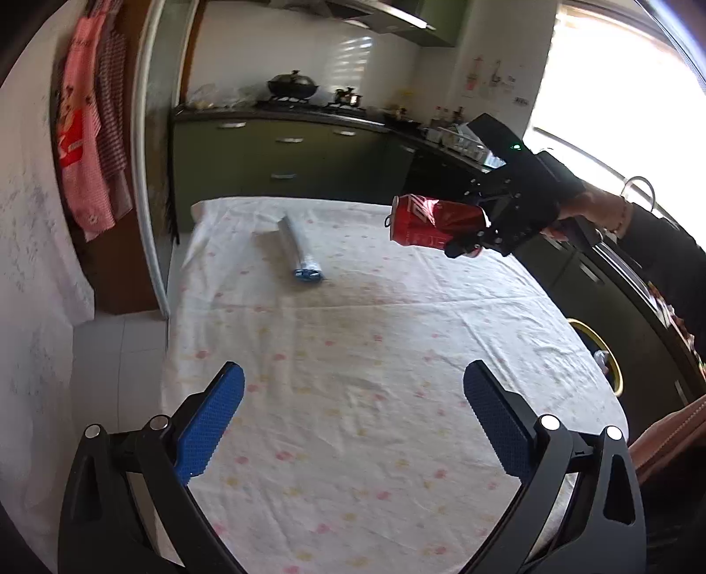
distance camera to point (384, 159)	158.0 cm
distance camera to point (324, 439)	17.8 cm
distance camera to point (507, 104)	121.9 cm
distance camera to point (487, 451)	18.8 cm
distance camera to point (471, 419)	21.3 cm
